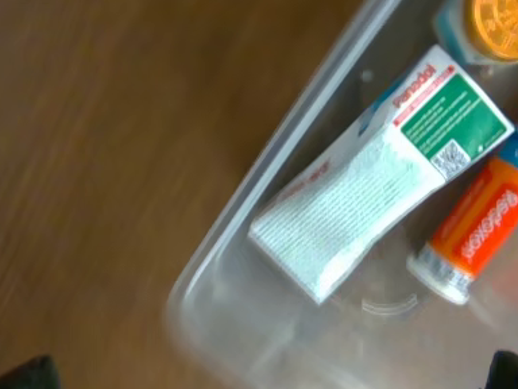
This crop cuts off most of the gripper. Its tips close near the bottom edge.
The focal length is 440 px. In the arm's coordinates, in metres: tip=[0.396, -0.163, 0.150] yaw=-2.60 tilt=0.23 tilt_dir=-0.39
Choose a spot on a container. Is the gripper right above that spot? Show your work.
Container: pixel (364, 364)
Where the gripper would land: (311, 225)
Error right in the picture: about 0.034 m
Error up in the picture: about -0.100 m
Picture right, in the arm's axes = (cos(yaw), sin(yaw)) = (cos(-2.60), sin(-2.60)) = (-0.857, -0.516)
Picture up, in the arm's axes = (-sin(yaw), cos(yaw)) = (0.516, -0.857)
Move = error right * picture right + error up * picture up = 0.034 * (-0.857, -0.516) + (-0.100) * (0.516, -0.857) = (-0.081, 0.068) m
Target = tip + move = (0.396, -0.163) + (-0.081, 0.068) = (0.315, -0.095) m
Distance to move = sqrt((-0.081)^2 + 0.068^2) = 0.106 m
Lined up (within 0.02 m)? 0.106 >= 0.02, so no
